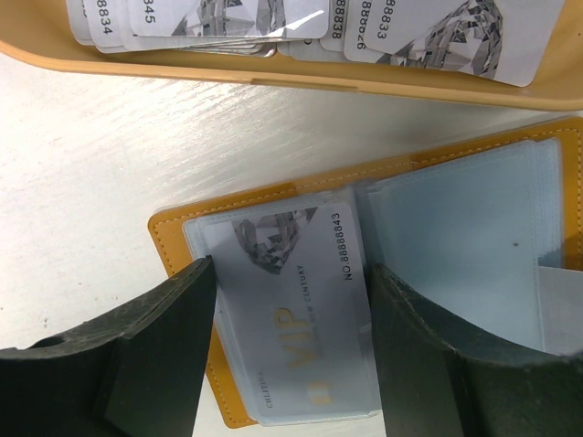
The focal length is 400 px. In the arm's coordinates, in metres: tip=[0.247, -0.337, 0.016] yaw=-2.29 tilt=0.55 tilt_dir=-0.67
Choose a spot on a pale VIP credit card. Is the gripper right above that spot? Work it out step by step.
Pale VIP credit card: pixel (291, 314)
Going straight down, the gripper lands at: (294, 268)
Gap right in the image ≈ 0.000 m
Gap up in the image ≈ -0.016 m
Image right, in the arm's axes = (cos(yaw), sin(yaw)) = (cos(-2.29), sin(-2.29)) = (-0.659, -0.752)
Image up, in the arm's axes = (-sin(yaw), cos(yaw)) = (0.752, -0.659)
Move = gap right × image right + gap up × image up = 0.000 × (-0.659, -0.752) + (-0.016) × (0.752, -0.659) = (-0.012, 0.011) m
Target = tip + move = (0.247, -0.337) + (-0.012, 0.011) = (0.235, -0.326) m
Distance to move = √((-0.012)² + 0.011²) = 0.016 m
Lined up (within 0.02 m)? 0.016 < 0.02, so yes
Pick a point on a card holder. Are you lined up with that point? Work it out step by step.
Card holder: pixel (564, 251)
Going straight down, the gripper lands at: (294, 268)
Gap right in the image ≈ 0.102 m
Gap up in the image ≈ 0.007 m
Image right, in the arm's axes = (cos(yaw), sin(yaw)) = (cos(-2.29), sin(-2.29)) = (-0.659, -0.752)
Image up, in the arm's axes = (-sin(yaw), cos(yaw)) = (0.752, -0.659)
Move = gap right × image right + gap up × image up = 0.102 × (-0.659, -0.752) + 0.007 × (0.752, -0.659) = (-0.062, -0.081) m
Target = tip + move = (0.247, -0.337) + (-0.062, -0.081) = (0.185, -0.418) m
Distance to move = √((-0.062)² + (-0.081)²) = 0.102 m
Lined up (within 0.02 m)? 0.102 ≥ 0.02, so no
